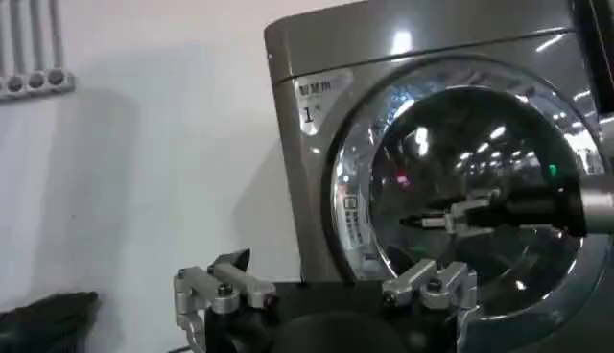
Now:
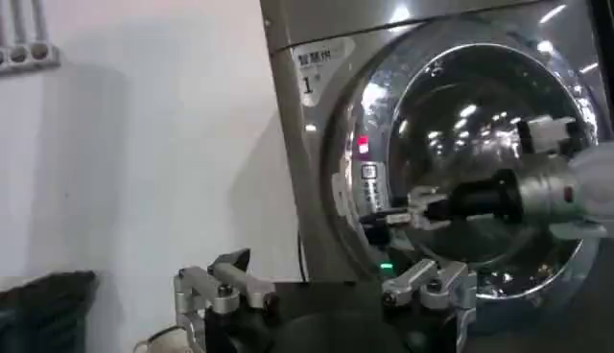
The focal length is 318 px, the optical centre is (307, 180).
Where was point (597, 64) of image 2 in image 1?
[589, 91]
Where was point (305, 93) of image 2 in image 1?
[306, 122]
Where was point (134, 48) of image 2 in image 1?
[145, 74]
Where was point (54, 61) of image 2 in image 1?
[69, 87]
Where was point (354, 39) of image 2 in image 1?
[353, 71]
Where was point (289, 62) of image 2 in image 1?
[290, 93]
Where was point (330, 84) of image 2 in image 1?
[330, 114]
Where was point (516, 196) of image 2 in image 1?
moved
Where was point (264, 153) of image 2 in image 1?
[267, 176]
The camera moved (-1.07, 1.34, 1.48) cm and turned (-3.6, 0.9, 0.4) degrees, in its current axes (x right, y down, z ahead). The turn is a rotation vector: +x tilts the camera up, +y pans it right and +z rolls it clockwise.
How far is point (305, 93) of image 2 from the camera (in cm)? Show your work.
In image 1: (306, 122)
Lens distortion: small
Without the rotation = (306, 122) rotated by (3.6, -0.9, -0.4) degrees = (300, 101)
Disparity in y = 101 - 93 = 8 px, too small to triangulate
Depth ~ 64.5 cm
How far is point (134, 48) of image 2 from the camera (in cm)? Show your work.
In image 1: (145, 74)
Lens distortion: small
Without the rotation = (145, 74) rotated by (3.6, -0.9, -0.4) degrees = (134, 51)
Disparity in y = 51 - 48 = 3 px, too small to triangulate
Depth ~ 145.4 cm
